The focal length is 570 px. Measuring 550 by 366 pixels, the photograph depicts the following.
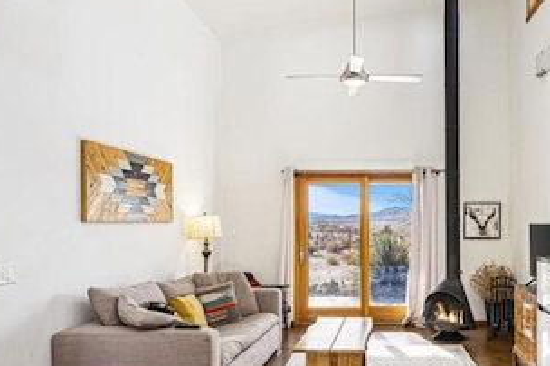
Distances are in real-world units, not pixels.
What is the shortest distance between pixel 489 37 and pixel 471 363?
169 inches

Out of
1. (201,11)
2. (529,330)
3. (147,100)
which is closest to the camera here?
(529,330)

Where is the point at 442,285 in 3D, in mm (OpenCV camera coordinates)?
(1960, 1198, 6347)

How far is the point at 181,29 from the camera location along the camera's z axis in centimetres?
640

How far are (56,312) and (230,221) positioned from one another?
3.67 meters

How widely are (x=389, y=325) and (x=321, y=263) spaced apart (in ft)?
4.00

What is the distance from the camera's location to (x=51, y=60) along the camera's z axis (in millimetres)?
4117

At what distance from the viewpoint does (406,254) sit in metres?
7.26

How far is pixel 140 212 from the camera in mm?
5204

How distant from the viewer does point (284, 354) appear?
5829 mm

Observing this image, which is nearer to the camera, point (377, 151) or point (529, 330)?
point (529, 330)

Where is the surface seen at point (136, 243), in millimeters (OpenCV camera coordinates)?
(-1151, 540, 5188)

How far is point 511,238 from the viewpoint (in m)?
6.80

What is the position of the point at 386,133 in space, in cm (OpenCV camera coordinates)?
(147, -64, 731)

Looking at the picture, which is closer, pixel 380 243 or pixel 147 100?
pixel 147 100

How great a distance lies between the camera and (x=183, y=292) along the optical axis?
17.5 ft

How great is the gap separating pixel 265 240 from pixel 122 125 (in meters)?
2.94

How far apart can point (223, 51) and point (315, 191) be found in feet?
7.12

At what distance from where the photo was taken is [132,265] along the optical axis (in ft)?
16.7

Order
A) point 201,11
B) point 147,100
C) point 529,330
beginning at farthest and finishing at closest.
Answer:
point 201,11 → point 147,100 → point 529,330

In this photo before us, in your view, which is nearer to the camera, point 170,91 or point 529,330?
point 529,330

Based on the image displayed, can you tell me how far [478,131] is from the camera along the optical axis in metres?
7.06

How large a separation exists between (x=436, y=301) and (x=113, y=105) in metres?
3.91
